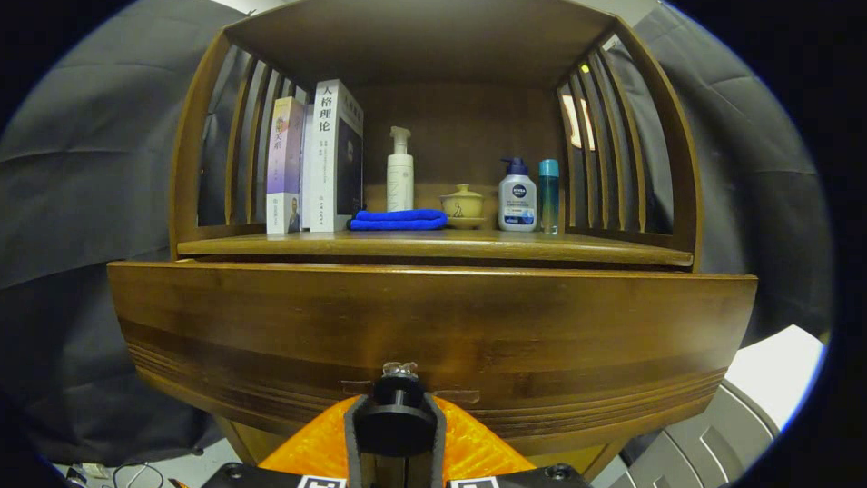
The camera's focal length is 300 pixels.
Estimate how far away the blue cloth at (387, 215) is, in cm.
42.1
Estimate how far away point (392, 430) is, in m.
0.11
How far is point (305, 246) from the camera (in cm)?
24.1
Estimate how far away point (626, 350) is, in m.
0.15
